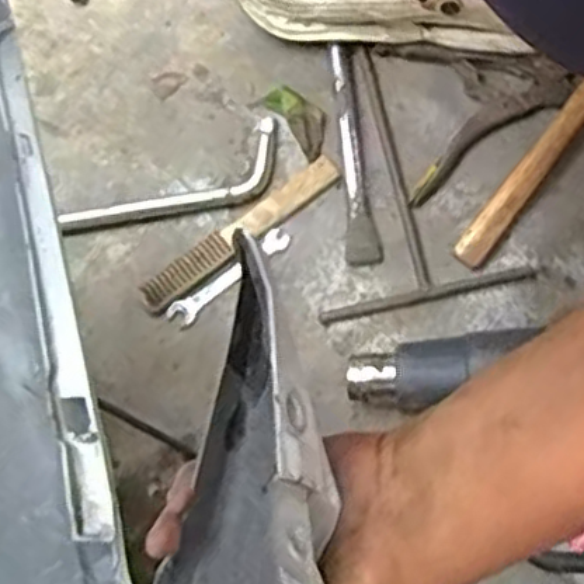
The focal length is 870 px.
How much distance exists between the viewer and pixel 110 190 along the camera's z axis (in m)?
0.775

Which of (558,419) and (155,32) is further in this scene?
(155,32)

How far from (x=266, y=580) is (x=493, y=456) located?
137mm

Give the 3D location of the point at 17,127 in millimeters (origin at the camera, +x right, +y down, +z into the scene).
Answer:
(-154, -93, 494)

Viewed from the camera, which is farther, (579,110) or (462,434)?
(579,110)

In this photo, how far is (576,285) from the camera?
0.709 m

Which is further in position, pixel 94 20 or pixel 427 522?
pixel 94 20

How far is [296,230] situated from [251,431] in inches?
14.22

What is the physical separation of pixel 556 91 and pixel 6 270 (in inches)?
19.05

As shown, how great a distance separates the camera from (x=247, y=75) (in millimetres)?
783

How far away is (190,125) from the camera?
0.783 metres

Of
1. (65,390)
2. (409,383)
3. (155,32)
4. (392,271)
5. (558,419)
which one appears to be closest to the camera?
(558,419)

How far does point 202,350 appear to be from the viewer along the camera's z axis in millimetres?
734

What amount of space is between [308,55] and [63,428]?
1.441 ft

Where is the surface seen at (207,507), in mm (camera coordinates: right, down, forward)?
(-40, 103, 440)

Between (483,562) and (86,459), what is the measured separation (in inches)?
8.68

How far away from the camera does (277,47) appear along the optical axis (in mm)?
783

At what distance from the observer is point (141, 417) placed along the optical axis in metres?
0.724

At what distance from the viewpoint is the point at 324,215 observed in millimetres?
746

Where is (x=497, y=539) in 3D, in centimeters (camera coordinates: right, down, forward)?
(7.9, 9.3, 33.7)

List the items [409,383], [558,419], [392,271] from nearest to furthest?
1. [558,419]
2. [409,383]
3. [392,271]

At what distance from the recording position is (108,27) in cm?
81.4

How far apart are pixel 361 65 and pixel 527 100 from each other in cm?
15.3
